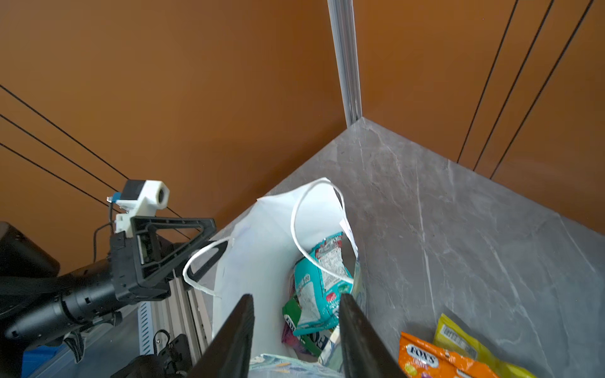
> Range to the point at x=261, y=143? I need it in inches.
24.3
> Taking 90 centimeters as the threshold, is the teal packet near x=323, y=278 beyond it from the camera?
No.
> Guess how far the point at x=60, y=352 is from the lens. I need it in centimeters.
57.7
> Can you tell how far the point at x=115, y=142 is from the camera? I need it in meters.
0.429
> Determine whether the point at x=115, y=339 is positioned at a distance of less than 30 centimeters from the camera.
No.
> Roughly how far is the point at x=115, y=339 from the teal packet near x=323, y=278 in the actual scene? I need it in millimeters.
593
